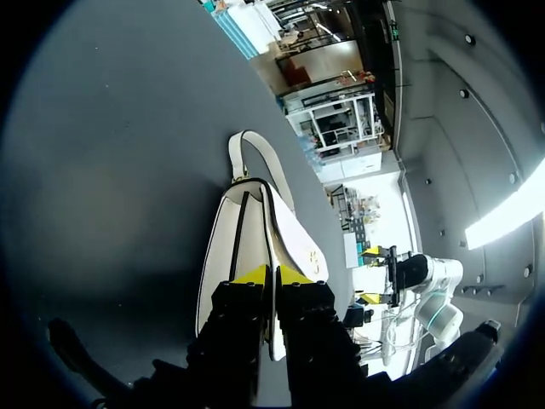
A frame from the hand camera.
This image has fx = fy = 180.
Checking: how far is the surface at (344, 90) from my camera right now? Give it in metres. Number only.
2.701
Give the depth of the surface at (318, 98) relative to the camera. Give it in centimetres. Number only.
303.1
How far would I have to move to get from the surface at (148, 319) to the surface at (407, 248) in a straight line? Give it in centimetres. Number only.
633.2
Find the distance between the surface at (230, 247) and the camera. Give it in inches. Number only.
5.6
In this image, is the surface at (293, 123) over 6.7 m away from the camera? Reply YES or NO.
NO
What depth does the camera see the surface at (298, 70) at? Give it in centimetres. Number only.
402.2
